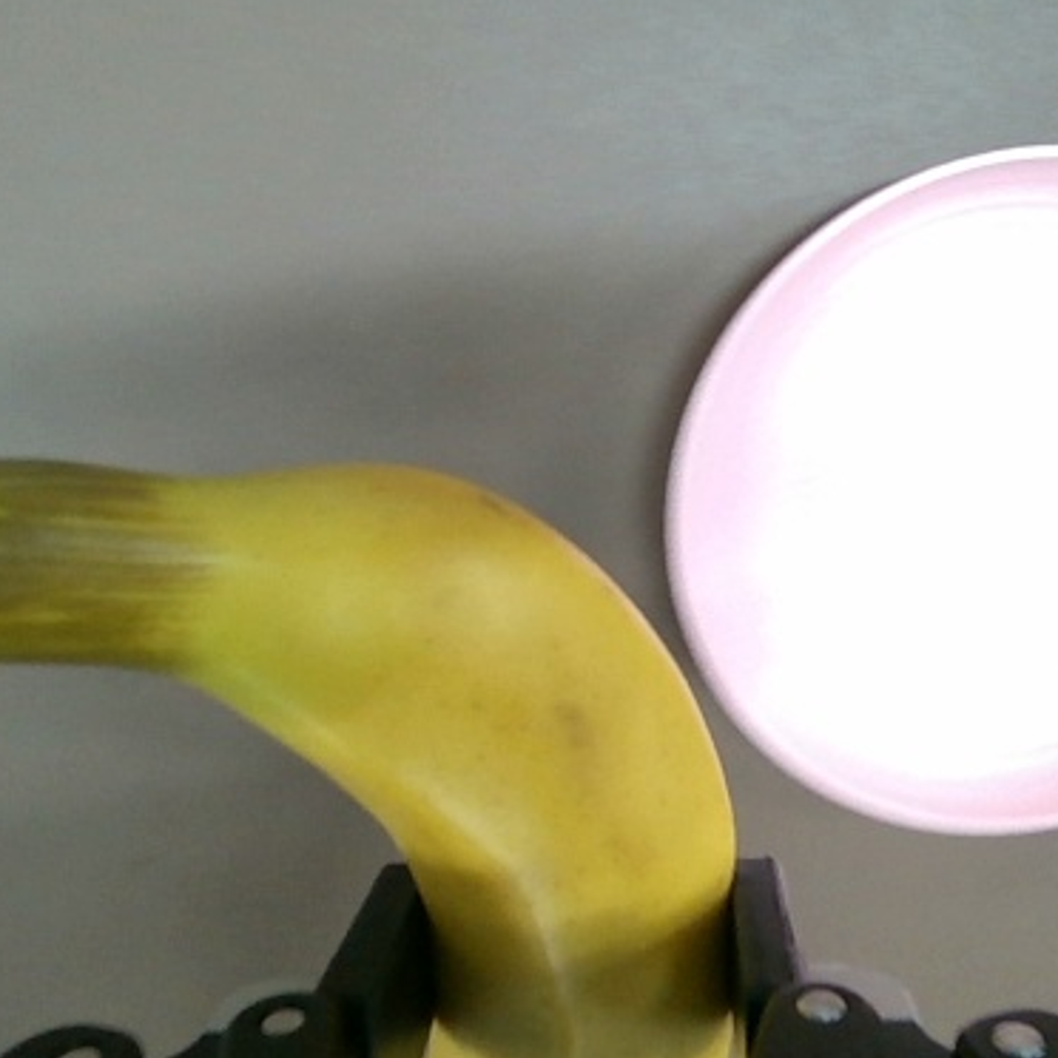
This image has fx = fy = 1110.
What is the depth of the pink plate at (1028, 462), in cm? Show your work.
Real size ≈ 19.6 cm
Edge pixels: (1022, 149), (1022, 829)
Size in the image = 829 - 149 = 680 px
Depth = focal length · real size / size in the image = 1110 · 19.6 / 680 = 32.0 cm
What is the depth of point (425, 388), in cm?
31.5
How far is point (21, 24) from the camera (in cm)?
28.7
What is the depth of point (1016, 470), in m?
0.315
